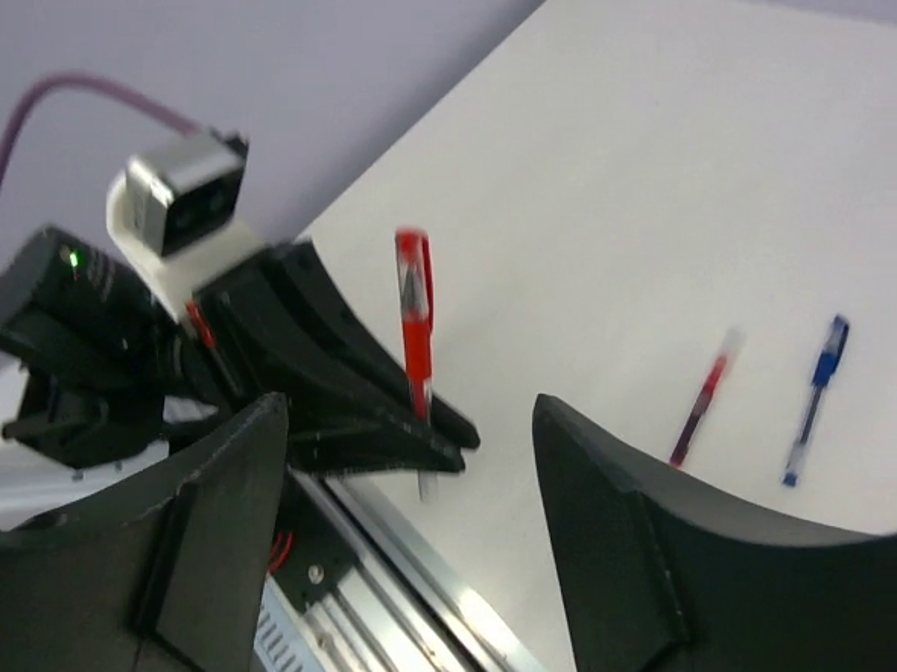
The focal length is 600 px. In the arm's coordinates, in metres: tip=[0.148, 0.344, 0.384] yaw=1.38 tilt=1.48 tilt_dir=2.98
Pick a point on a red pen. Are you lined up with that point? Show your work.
Red pen: pixel (415, 280)
Spot straight below the gripper: (605, 626)
Error right in the picture ≈ -0.010 m
Error up in the picture ≈ 0.065 m
Picture right, in the arm's axes = (cos(yaw), sin(yaw)) = (cos(1.38), sin(1.38)) = (0.190, 0.982)
Picture up, in the arm's axes = (-sin(yaw), cos(yaw)) = (-0.982, 0.190)
Move = error right · picture right + error up · picture up = -0.010 · (0.190, 0.982) + 0.065 · (-0.982, 0.190) = (-0.066, 0.003) m
New position = tip + move = (0.148, 0.344) + (-0.066, 0.003) = (0.082, 0.347) m
Length of the move = √((-0.066)² + 0.003²) = 0.066 m
Lined up (within 0.02 m)? 0.066 ≥ 0.02, so no
